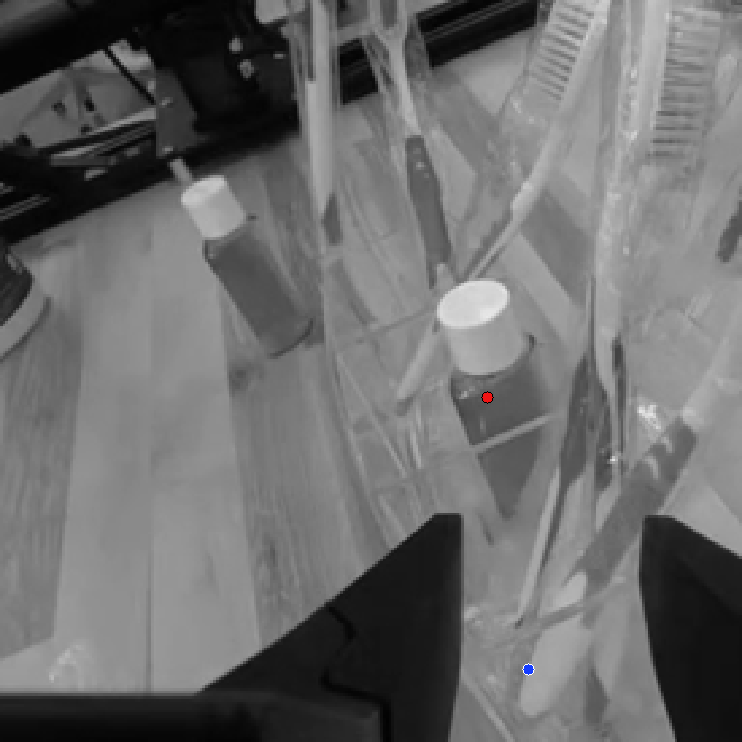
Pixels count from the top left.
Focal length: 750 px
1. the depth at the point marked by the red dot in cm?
23.7 centimetres
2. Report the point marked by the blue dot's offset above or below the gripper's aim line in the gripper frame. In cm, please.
down: 9.0 centimetres
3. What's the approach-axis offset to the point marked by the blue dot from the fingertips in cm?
8.3 centimetres
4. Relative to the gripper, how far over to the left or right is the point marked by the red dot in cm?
left: 0.8 centimetres
